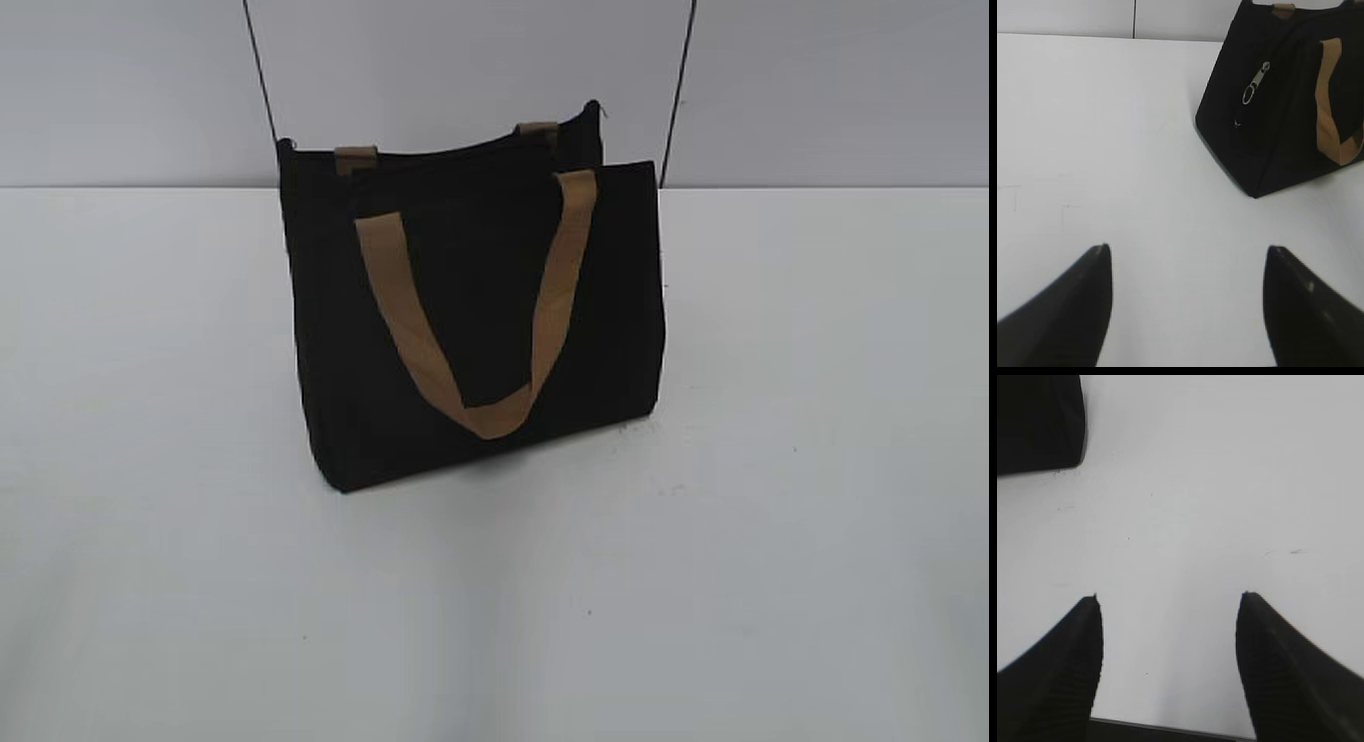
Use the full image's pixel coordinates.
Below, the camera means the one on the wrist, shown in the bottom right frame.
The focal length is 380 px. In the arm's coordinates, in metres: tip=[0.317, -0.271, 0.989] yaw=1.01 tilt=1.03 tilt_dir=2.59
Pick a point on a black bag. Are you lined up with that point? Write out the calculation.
Black bag: at (1019, 420)
Where the gripper would land, going straight down: (1171, 736)
Offset right in the image ≈ -0.159 m
Offset up in the image ≈ 0.295 m
Image right, in the arm's axes = (cos(yaw), sin(yaw)) = (cos(1.01), sin(1.01)) = (0.532, 0.847)
Image up, in the arm's axes = (-sin(yaw), cos(yaw)) = (-0.847, 0.532)
Move = offset right × image right + offset up × image up = -0.159 × (0.532, 0.847) + 0.295 × (-0.847, 0.532) = (-0.334, 0.022) m
New position = tip + move = (0.317, -0.271) + (-0.334, 0.022) = (-0.017, -0.249) m
Length of the move = √((-0.334)² + 0.022²) = 0.335 m
Lined up (within 0.02 m)? 0.335 ≥ 0.02, so no
